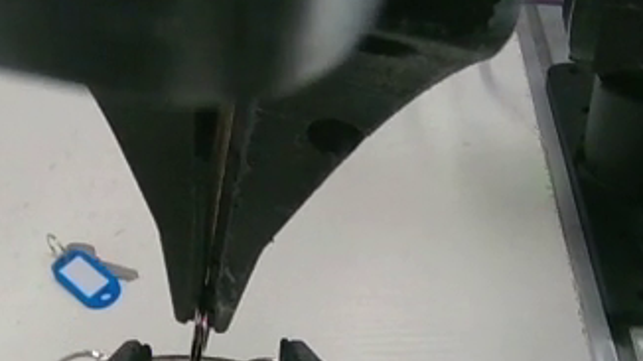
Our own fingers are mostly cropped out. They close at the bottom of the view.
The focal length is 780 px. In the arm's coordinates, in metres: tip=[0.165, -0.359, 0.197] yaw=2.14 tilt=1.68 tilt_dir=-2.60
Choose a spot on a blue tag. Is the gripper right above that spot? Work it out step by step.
Blue tag: pixel (79, 273)
Where the gripper would land: (218, 355)
Offset right in the image ≈ -0.115 m
Offset up in the image ≈ 0.210 m
Image right, in the arm's axes = (cos(yaw), sin(yaw)) = (cos(2.14), sin(2.14)) = (-0.539, 0.842)
Image up, in the arm's axes = (-sin(yaw), cos(yaw)) = (-0.842, -0.539)
Move = offset right · image right + offset up · image up = -0.115 · (-0.539, 0.842) + 0.210 · (-0.842, -0.539) = (-0.115, -0.210) m
New position = tip + move = (0.165, -0.359) + (-0.115, -0.210) = (0.050, -0.569) m
Distance to move = √((-0.115)² + (-0.210)²) = 0.239 m
Lined up (within 0.02 m)? 0.239 ≥ 0.02, so no
